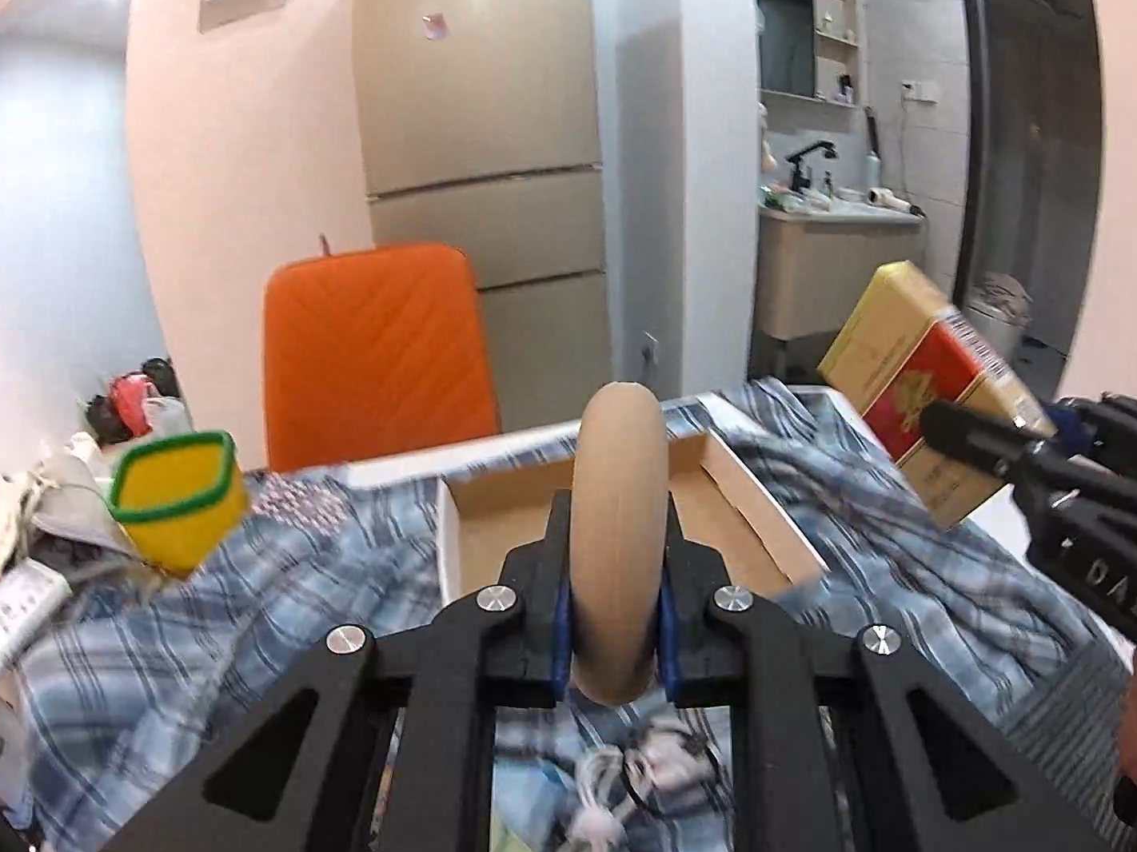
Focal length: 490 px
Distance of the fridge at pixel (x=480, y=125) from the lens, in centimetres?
Looks like 89.4cm.
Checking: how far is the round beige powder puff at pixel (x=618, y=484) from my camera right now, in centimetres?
Approximately 8.5cm.
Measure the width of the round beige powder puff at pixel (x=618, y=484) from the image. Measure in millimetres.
About 17mm across.
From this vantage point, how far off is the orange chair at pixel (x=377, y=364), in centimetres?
Looks like 63.4cm.
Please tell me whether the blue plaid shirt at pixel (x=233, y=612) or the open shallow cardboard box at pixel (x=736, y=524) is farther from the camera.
The open shallow cardboard box is the more distant one.
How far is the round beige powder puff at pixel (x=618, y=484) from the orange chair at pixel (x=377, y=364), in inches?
Approximately 25.1in.
